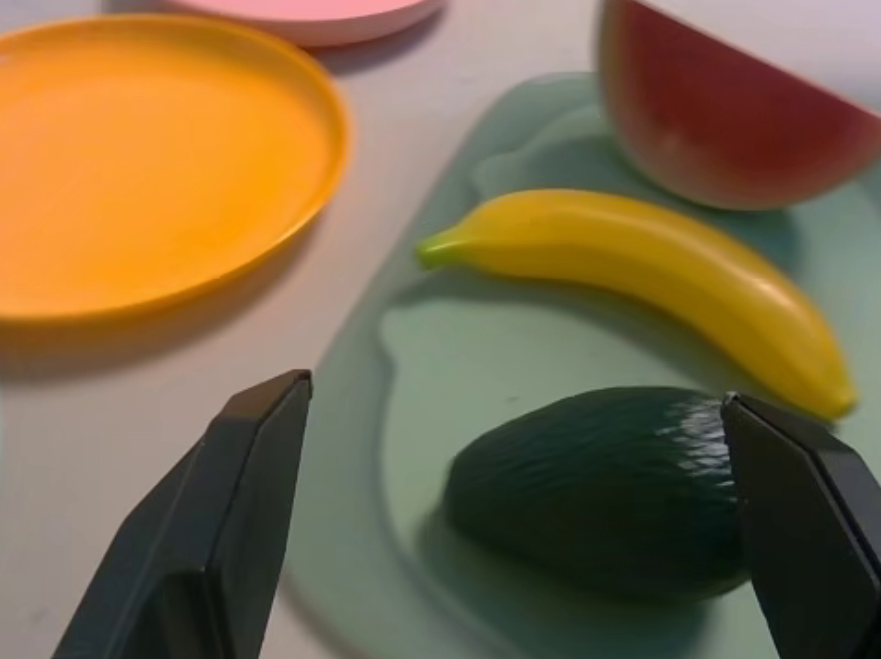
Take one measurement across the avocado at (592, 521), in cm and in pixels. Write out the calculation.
Real size ≈ 5.0 cm
Edges: (574, 396), (603, 595)
Size in the image = √((603 - 574)² + (595 - 396)²) = 201 px
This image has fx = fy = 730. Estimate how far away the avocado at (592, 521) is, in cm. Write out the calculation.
Distance from the camera = focal length × real size / size in the image = 730 × 5.0 / 201 = 18.2 cm
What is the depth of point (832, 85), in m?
0.390
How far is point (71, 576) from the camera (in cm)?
20.9
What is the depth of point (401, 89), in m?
0.375
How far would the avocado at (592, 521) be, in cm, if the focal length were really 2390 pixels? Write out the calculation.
Distance from the camera = focal length × real size / size in the image = 2390 × 5.0 / 201 = 59.5 cm
